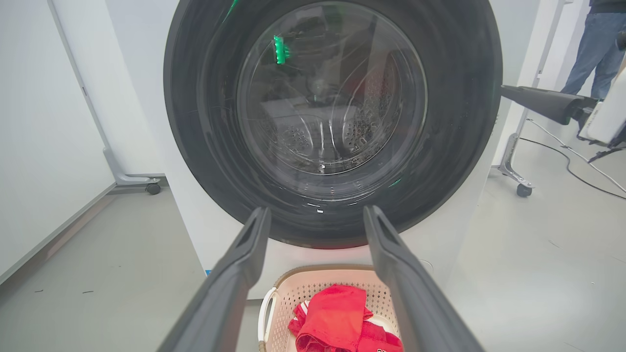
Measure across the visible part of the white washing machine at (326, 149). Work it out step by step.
Real size ~ 56.1 cm
Edges: (160, 149), (494, 149)
Size in pixels = 494 - 160 = 334 px
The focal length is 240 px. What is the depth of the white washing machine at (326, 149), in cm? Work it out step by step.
Depth = focal length * real size / size in pixels = 240 * 56.1 / 334 = 40.3 cm
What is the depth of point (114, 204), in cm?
103.9
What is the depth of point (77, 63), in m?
0.797
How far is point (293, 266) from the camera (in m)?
0.518
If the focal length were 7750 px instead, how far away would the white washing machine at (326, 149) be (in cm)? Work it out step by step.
Depth = focal length * real size / size in pixels = 7750 * 56.1 / 334 = 1301.7 cm
